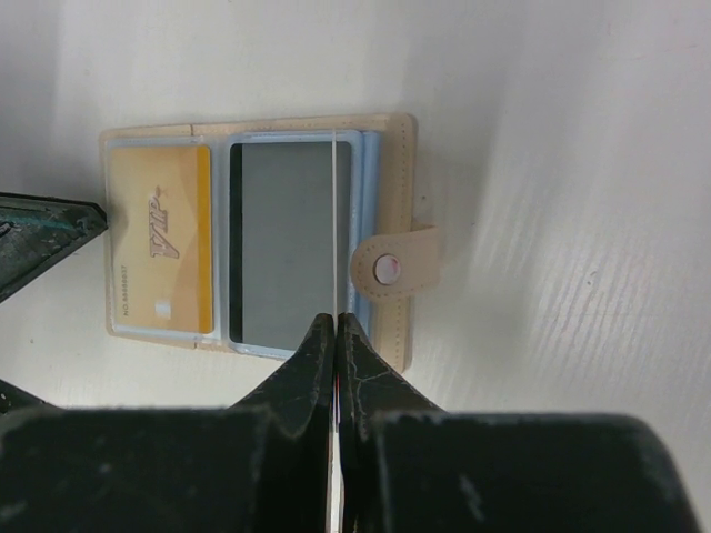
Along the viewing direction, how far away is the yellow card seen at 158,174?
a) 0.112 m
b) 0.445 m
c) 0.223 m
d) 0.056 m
c) 0.223 m
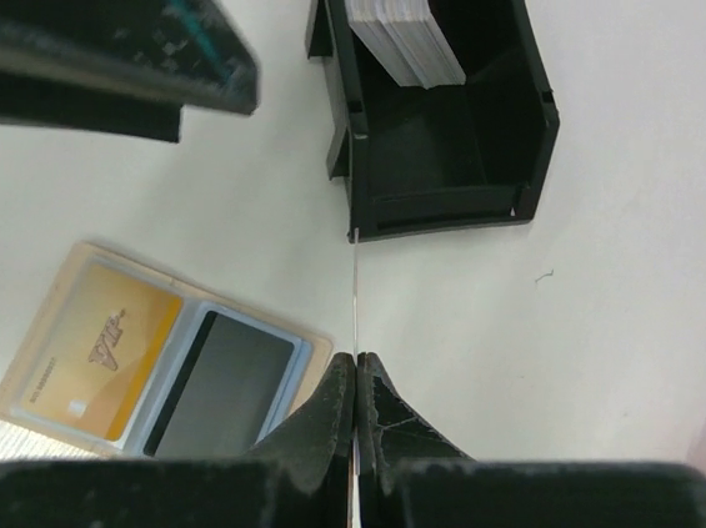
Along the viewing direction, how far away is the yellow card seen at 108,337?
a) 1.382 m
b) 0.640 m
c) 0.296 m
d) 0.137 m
c) 0.296 m
